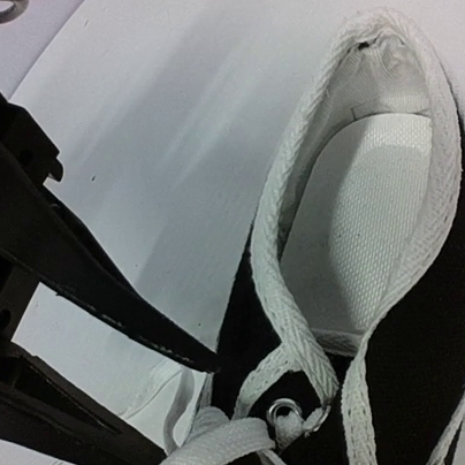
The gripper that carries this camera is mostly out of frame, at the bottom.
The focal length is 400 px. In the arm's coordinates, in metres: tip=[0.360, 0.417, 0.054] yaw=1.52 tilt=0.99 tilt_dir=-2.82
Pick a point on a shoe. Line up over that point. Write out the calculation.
Shoe: at (351, 332)
Spot straight below the gripper: (232, 456)
Offset right in the image ≈ 0.029 m
Offset up in the image ≈ 0.035 m
Image right, in the arm's axes = (cos(yaw), sin(yaw)) = (cos(1.52), sin(1.52)) = (0.051, 0.999)
Image up, in the arm's axes = (-sin(yaw), cos(yaw)) = (-0.999, 0.051)
Move = offset right * image right + offset up * image up = 0.029 * (0.051, 0.999) + 0.035 * (-0.999, 0.051) = (-0.033, 0.031) m
Target = tip + move = (0.360, 0.417) + (-0.033, 0.031) = (0.327, 0.448) m
Length of the move = sqrt((-0.033)^2 + 0.031^2) = 0.045 m
Already lined up (within 0.02 m)? 0.045 >= 0.02, so no
